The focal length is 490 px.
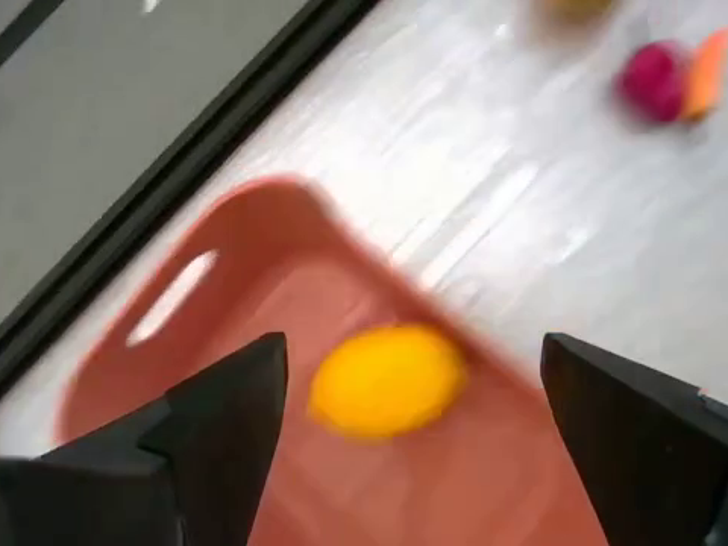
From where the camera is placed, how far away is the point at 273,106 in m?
0.275

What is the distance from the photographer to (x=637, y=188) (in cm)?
24.7

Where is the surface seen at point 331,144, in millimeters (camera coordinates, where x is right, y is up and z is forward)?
(-18, 70, 269)

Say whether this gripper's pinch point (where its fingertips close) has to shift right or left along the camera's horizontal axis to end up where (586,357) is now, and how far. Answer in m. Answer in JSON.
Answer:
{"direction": "right", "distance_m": 0.029}

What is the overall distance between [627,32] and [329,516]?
294 millimetres

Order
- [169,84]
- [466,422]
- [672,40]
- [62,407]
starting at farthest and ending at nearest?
[169,84]
[672,40]
[466,422]
[62,407]

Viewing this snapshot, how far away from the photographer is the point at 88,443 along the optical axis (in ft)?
0.208

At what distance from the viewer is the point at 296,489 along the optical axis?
0.240 metres

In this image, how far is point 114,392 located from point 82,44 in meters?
1.067

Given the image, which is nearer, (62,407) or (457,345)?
(62,407)

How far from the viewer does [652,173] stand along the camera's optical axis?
0.247m

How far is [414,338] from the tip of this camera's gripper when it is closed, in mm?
92

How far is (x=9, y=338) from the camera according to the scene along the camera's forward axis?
0.863ft

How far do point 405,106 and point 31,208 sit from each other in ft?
3.157

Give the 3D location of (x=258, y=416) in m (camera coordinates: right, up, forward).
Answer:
(-0.019, -0.026, 0.088)

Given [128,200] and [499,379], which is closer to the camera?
[499,379]

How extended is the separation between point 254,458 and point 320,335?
0.539ft

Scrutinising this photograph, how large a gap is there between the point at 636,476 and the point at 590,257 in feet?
0.617

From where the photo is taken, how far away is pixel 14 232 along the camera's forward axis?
3.125 feet

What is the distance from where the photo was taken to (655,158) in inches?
9.78

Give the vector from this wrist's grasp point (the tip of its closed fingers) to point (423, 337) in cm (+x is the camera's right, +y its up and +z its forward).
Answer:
(1.2, -0.6, 9.2)

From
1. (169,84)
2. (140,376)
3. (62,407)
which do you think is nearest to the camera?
(62,407)

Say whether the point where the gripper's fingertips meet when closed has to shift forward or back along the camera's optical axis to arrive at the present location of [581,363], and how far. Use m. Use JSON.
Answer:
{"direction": "back", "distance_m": 0.018}

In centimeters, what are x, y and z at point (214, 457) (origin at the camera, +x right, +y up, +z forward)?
(-2.2, -2.7, 7.2)

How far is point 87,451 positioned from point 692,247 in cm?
26.9

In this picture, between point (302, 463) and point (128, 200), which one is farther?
point (128, 200)

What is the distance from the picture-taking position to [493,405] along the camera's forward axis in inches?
9.26
